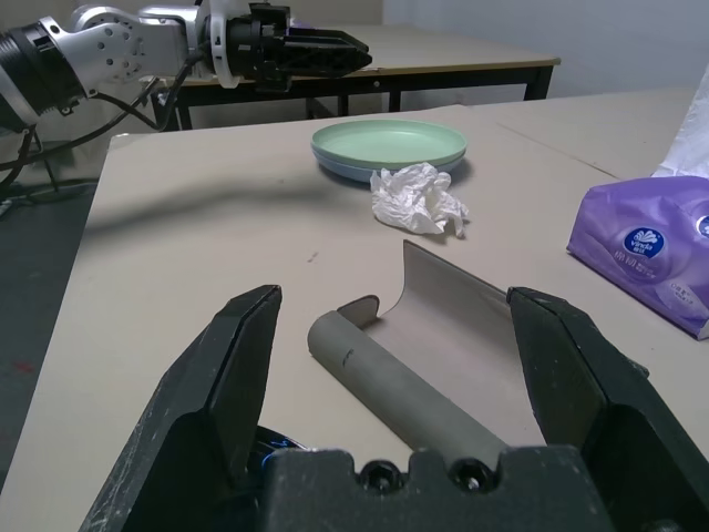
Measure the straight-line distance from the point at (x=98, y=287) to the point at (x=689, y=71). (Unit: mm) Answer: Around 1718 mm.
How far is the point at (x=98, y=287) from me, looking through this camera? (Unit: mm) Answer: Looks like 320 mm.
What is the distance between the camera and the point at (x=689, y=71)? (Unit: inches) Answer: That's 53 in.
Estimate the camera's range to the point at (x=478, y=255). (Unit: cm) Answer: Approximately 37 cm.
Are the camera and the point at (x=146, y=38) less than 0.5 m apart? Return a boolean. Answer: True
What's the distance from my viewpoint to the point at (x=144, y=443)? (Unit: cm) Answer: Depth: 7 cm.
